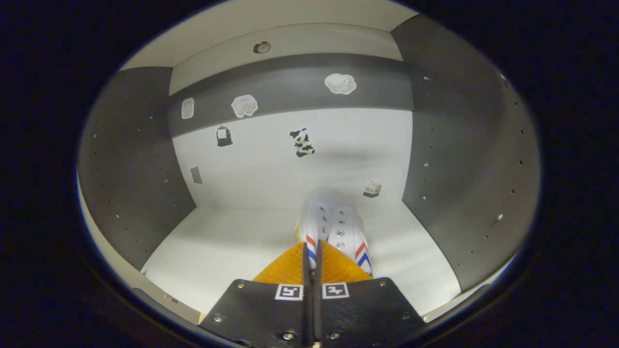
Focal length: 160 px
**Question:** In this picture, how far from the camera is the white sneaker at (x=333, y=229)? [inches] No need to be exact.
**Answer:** 7 inches

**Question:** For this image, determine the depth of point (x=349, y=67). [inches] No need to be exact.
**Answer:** 7 inches

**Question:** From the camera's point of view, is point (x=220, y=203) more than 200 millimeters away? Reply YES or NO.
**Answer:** YES

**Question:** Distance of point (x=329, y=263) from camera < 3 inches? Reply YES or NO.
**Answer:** NO

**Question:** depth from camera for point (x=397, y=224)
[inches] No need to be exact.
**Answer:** 9 inches

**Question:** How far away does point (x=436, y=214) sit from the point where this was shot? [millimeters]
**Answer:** 174 millimeters

